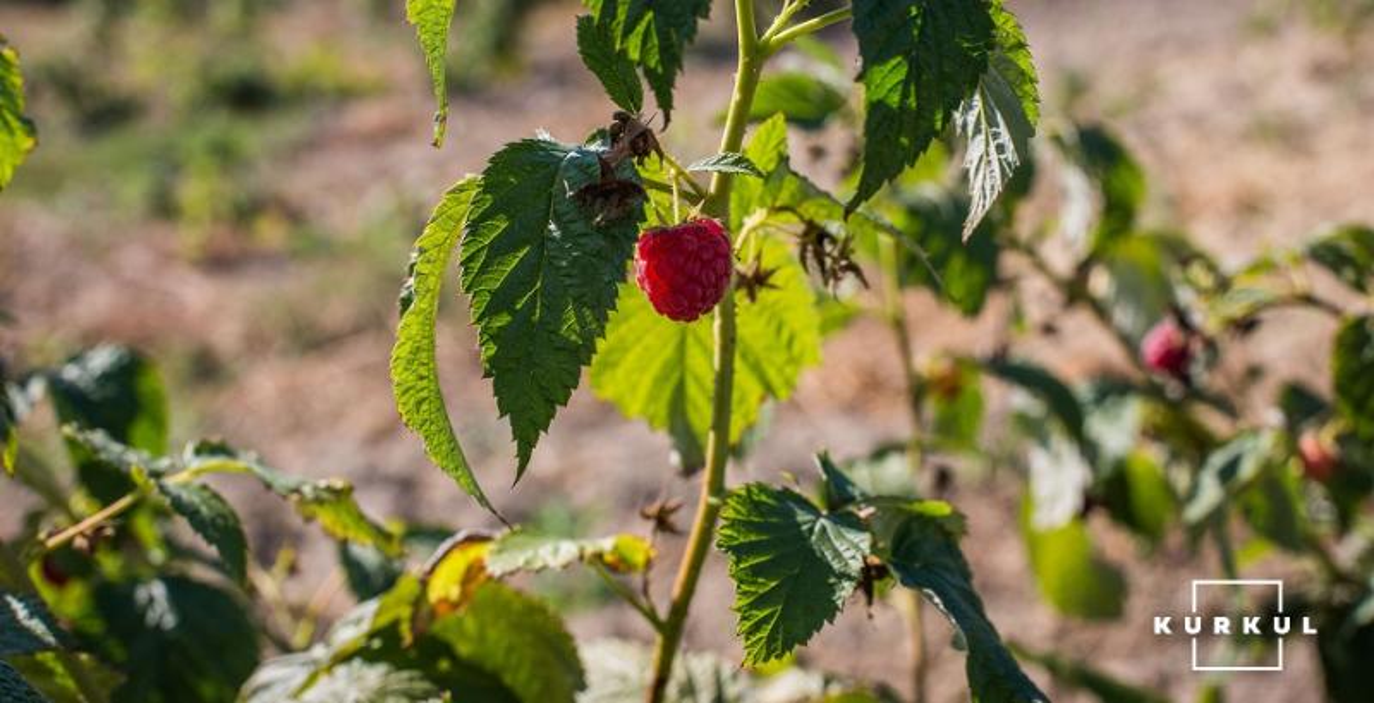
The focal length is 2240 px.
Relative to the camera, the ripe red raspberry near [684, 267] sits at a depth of 0.46 m.
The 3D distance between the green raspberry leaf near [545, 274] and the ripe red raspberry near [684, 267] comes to 0.04 m.
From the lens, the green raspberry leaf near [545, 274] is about 0.44 m away.
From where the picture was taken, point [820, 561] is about 0.48 m away.
